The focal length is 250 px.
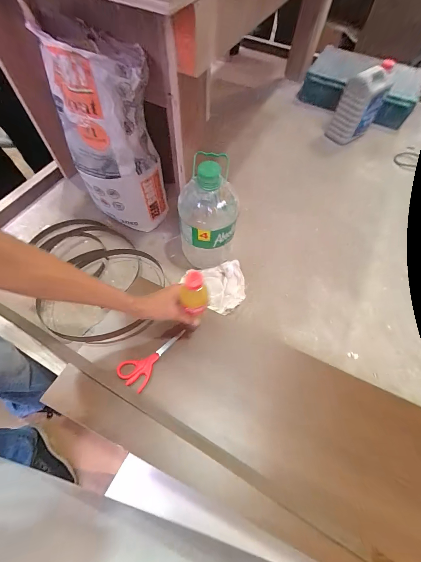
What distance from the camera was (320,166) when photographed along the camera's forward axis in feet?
3.372

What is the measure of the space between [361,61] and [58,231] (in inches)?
58.39

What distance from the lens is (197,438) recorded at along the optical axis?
0.478 meters

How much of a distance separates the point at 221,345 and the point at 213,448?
0.200 meters

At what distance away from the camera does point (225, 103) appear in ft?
3.431

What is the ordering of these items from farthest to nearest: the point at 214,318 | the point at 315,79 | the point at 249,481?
the point at 315,79
the point at 214,318
the point at 249,481

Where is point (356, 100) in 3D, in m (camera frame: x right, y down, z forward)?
(0.543, -0.667, 0.928)

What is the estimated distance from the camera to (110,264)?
757mm

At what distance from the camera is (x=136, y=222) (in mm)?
774

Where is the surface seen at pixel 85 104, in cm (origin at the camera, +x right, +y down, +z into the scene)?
(-23.8, -33.6, 47.7)

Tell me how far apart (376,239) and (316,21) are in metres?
1.058

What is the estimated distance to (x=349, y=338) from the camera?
2.167 ft

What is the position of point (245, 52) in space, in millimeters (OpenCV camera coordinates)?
(215, -1405, 1540)

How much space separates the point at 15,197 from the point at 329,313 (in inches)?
42.52

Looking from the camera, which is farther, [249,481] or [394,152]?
[394,152]

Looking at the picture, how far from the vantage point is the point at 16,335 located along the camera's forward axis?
0.610 metres

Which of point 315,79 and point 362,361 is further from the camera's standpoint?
point 315,79

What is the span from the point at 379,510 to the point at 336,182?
97.1 cm

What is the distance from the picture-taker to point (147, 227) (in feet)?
2.607

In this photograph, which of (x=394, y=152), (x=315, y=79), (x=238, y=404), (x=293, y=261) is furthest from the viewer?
(x=315, y=79)

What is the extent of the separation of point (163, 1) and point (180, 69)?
0.112 metres

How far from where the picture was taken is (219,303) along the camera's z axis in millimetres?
688

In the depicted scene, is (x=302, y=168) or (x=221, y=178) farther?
(x=302, y=168)
